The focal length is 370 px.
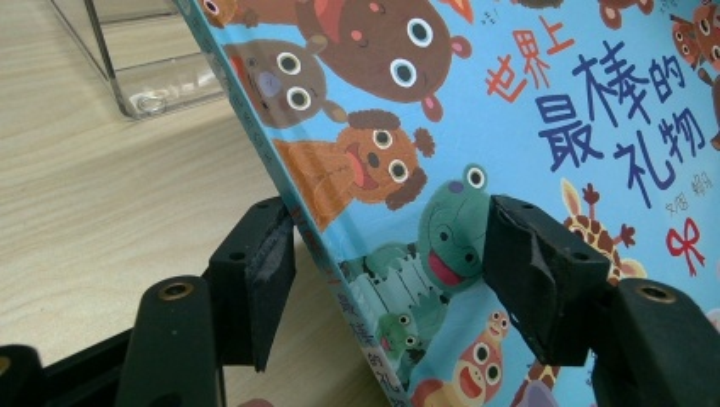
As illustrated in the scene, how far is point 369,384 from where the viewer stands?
148 mm

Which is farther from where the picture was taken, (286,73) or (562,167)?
(562,167)

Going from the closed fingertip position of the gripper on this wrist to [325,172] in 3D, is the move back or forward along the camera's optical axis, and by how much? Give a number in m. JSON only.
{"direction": "back", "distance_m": 0.024}

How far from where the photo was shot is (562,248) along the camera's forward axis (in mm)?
69

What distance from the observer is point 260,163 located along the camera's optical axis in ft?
0.683

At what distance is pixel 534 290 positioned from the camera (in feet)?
0.241

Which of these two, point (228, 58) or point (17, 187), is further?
point (17, 187)

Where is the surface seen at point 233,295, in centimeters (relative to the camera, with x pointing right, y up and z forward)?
(-2.2, -1.7, 6.6)

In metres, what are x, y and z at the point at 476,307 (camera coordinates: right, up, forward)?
(0.032, -0.029, 0.100)

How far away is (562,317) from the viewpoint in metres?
0.066

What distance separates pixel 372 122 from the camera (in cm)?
9.5

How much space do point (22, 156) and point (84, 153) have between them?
0.97 inches

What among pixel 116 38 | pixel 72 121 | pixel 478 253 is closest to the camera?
pixel 478 253

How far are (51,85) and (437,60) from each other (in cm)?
22.7

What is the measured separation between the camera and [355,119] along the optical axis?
9.4cm

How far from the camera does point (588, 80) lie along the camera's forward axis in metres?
0.144

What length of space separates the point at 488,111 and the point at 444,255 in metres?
0.048

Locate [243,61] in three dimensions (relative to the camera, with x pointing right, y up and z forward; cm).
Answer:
(-2.7, 3.3, 8.5)

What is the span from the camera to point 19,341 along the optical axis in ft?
0.428

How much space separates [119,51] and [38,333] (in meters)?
0.190

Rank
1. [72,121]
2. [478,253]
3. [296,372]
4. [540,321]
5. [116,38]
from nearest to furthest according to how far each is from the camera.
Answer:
[540,321] < [478,253] < [296,372] < [72,121] < [116,38]

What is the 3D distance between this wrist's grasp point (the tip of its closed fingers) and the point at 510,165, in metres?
0.041

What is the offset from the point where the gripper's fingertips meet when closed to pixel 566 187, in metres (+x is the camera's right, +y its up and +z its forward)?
(0.060, 0.012, 0.012)

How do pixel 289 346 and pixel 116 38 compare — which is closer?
pixel 289 346

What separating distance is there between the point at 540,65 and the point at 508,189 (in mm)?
53

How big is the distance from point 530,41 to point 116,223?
0.188m

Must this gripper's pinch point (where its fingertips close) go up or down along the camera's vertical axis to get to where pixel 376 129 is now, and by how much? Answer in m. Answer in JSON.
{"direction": "up", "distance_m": 0.026}
